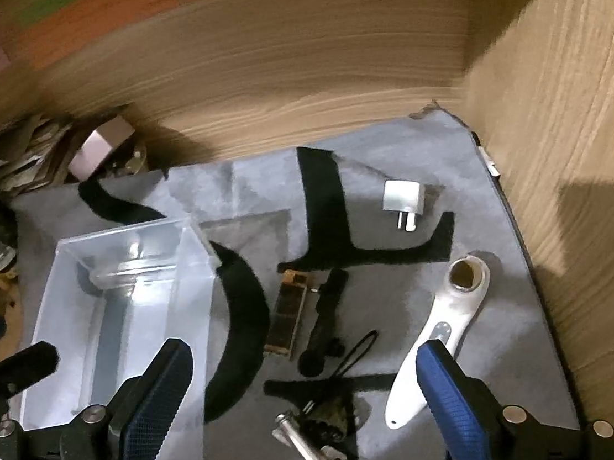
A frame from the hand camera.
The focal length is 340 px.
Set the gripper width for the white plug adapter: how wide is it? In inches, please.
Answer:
1.6 inches
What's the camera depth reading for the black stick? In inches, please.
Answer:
11.2 inches
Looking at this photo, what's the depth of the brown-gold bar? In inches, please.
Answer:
11.1 inches
